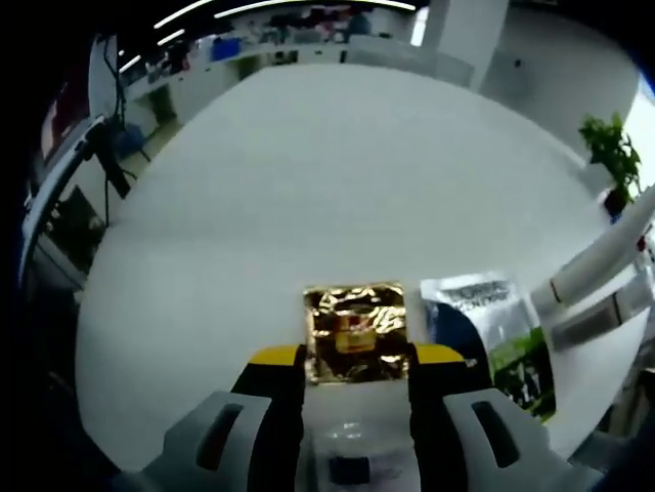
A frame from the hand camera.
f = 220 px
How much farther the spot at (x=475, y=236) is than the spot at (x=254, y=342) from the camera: 6.0 centimeters.
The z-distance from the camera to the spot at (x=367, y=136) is 26.0 centimeters.
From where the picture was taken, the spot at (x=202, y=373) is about 10.4 centimeters away.
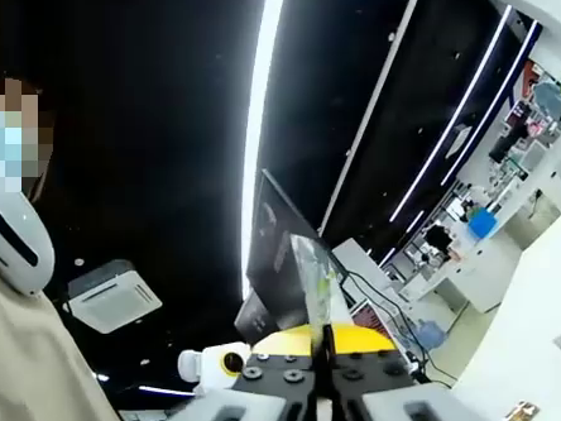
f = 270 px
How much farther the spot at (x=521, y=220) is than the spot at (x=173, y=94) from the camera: 61.5 centimeters.
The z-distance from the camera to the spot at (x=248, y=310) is 162.1 centimeters.
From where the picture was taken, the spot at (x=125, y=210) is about 201.6 centimeters away.
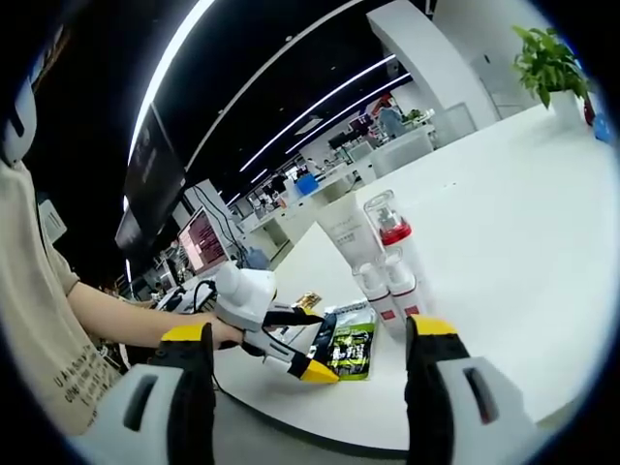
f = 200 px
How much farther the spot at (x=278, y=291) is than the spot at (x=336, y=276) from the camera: 13.2 centimeters.
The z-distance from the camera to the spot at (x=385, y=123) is 325.8 centimeters.
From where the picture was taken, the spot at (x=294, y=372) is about 20.7 centimeters away.
